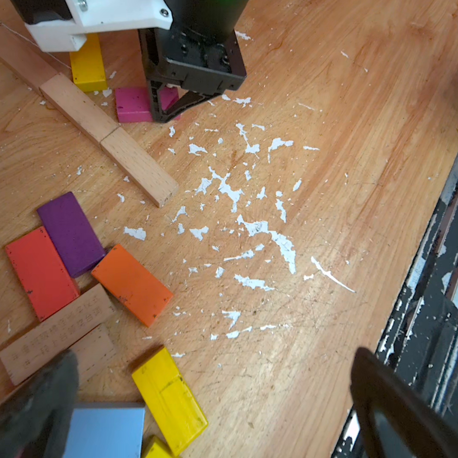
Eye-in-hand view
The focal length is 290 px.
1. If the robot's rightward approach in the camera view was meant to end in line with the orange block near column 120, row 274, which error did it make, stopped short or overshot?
overshot
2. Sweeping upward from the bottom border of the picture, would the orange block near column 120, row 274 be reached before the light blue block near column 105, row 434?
no
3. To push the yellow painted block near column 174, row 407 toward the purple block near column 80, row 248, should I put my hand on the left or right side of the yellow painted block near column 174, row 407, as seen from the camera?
right
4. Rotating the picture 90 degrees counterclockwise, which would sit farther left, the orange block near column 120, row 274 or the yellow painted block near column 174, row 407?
the orange block
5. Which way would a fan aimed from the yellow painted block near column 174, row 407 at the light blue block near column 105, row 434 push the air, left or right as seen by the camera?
left
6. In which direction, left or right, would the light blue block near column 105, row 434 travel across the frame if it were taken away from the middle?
left
